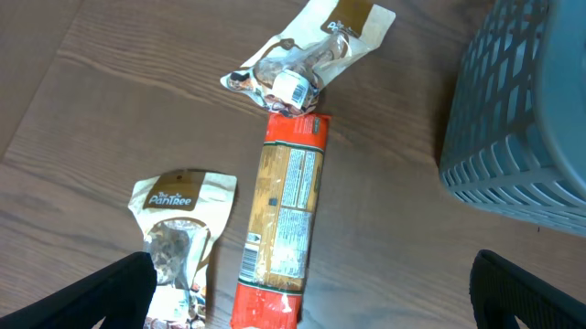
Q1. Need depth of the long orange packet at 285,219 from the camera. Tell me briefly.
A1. 37.2 centimeters or so.

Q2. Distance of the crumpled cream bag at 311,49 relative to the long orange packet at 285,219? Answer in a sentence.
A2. That's roughly 24.4 centimeters.

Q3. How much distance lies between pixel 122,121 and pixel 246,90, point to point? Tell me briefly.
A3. About 20.5 centimeters apart.

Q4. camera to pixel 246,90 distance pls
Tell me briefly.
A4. Roughly 43.0 centimeters from the viewpoint.

